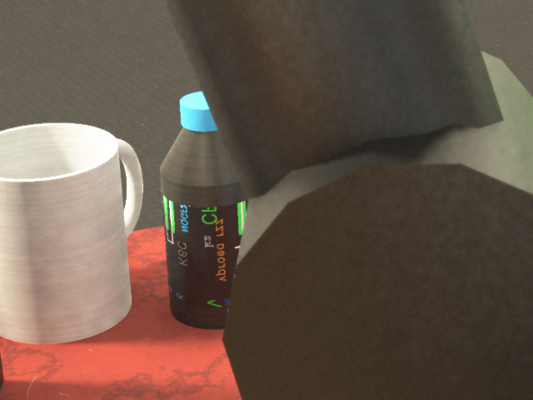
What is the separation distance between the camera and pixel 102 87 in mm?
3324

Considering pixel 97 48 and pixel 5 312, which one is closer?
pixel 5 312

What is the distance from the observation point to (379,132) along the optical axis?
1.210 feet

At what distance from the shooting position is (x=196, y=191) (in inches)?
29.33

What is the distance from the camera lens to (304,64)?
1.186ft

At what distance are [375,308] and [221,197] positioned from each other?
0.381m

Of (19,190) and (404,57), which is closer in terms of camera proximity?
(404,57)

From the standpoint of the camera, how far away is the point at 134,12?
3.923m

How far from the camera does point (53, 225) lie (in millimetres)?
742

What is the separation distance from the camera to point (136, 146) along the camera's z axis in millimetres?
2958

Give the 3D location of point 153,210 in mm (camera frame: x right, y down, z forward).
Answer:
(-222, 20, 2642)

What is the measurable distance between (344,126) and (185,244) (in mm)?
403

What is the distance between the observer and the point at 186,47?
15.33 inches

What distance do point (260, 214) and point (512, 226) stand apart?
7.1cm

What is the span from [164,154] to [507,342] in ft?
8.383

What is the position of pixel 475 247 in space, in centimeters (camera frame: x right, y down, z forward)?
(5.6, 1.3, 36.1)

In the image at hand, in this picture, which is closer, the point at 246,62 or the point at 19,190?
the point at 246,62
